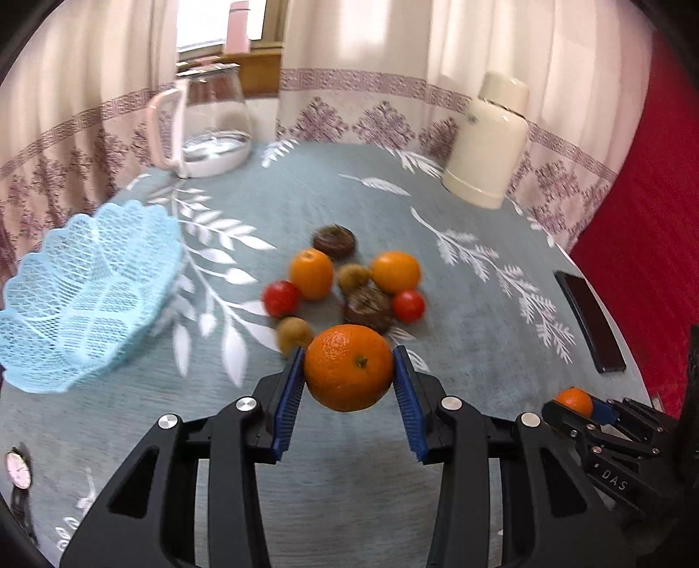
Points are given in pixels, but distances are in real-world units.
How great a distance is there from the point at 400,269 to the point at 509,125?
1.112 ft

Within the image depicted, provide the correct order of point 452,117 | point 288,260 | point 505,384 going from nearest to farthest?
point 505,384
point 288,260
point 452,117

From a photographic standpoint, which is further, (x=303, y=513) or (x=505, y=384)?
(x=505, y=384)

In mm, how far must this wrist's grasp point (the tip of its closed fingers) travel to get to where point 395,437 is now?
67

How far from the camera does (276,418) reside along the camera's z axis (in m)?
0.07

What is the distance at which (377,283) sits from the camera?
0.22 m

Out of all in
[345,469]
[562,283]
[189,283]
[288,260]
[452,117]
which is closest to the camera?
[345,469]

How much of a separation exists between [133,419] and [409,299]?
0.22m

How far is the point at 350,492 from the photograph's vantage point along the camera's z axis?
11.7 cm

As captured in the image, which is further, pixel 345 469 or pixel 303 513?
pixel 345 469

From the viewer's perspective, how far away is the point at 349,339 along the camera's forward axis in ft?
0.36

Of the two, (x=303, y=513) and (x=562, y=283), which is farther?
(x=562, y=283)

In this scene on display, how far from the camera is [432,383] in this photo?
0.09 m

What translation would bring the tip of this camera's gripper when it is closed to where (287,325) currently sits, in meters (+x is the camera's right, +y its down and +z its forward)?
(-0.039, -0.009, 0.043)

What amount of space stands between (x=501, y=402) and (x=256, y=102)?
70.3 cm

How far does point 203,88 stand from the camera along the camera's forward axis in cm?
28.5

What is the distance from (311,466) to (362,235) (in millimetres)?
229

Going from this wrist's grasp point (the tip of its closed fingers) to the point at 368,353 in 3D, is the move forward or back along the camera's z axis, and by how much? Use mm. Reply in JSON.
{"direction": "back", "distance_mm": 25}

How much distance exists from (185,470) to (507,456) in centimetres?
9.4

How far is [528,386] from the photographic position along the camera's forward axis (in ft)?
0.58

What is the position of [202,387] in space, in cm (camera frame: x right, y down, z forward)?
(-9.6, 6.7, 15.1)

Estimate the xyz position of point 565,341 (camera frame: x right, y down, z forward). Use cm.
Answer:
(23.7, 6.0, 21.5)

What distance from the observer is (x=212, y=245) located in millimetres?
251

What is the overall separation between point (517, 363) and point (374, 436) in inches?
5.62

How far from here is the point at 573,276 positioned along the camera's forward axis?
292 mm

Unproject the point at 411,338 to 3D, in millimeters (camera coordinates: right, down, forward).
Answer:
(51, 41, 204)

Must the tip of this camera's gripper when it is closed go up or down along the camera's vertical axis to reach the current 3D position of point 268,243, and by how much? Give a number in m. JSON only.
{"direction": "up", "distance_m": 0.079}
